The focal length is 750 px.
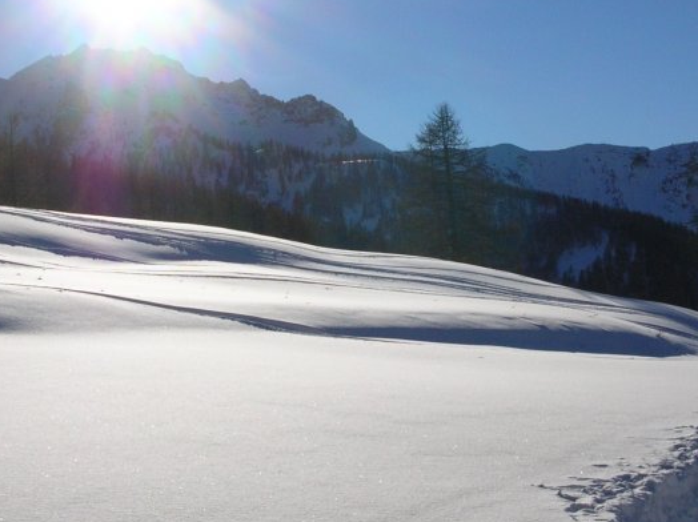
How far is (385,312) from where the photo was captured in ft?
44.3

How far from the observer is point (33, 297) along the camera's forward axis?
1064 cm

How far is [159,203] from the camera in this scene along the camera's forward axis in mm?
76914

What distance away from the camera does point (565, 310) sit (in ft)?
57.4

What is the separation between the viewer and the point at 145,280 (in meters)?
15.2

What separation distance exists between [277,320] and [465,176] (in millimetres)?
27281

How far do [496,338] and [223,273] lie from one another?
7164mm

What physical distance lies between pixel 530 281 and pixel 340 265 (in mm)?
6592

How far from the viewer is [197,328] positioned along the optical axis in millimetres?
10499

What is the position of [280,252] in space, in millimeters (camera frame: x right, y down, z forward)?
(-1980, -266, 23558)

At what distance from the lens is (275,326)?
37.6 ft

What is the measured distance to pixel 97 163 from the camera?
84.3 m

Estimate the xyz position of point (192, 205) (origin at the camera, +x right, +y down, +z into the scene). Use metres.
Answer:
(-15.60, -5.71, 80.89)

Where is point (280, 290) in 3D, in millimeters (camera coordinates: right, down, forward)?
(-1324, 611, 15778)

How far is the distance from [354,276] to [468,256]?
18389mm

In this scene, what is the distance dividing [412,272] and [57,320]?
44.7 ft

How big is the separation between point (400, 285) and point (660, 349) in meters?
6.85

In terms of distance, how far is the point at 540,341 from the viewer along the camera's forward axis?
13745mm
